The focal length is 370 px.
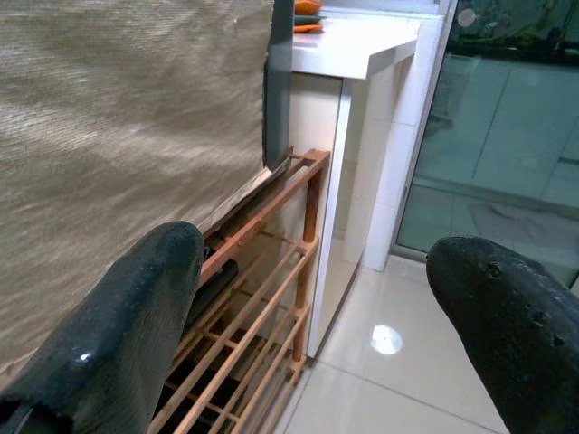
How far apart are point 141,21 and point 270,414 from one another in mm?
826

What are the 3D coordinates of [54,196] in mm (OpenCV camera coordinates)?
(-137, -6, 213)

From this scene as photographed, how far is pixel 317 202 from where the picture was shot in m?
0.67

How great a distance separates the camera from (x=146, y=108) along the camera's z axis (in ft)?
0.83

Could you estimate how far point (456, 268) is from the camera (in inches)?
3.41

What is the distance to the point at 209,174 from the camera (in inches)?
13.44

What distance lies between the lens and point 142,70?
0.795ft

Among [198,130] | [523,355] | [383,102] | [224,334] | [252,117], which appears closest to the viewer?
[523,355]

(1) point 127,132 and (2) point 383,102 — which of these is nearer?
(1) point 127,132

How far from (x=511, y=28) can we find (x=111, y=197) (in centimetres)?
116.4

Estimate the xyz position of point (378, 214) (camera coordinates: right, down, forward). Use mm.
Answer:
(272, 20, 1088)

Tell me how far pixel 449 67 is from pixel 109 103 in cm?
111.2

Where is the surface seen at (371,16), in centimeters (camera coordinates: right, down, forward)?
(21.0, -48.1, 91.1)

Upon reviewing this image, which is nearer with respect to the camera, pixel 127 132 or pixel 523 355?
pixel 523 355

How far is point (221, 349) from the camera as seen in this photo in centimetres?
48.1

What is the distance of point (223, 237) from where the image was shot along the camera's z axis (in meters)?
0.41

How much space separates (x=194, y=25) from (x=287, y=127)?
0.821 ft

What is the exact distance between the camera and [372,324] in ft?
3.34

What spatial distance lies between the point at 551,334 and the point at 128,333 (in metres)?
0.07

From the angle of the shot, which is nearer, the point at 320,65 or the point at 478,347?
the point at 478,347

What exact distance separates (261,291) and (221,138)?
0.32 m

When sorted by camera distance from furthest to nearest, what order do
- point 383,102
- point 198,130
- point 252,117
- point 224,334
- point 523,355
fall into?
point 383,102 → point 224,334 → point 252,117 → point 198,130 → point 523,355

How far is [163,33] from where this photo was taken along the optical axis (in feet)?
0.82
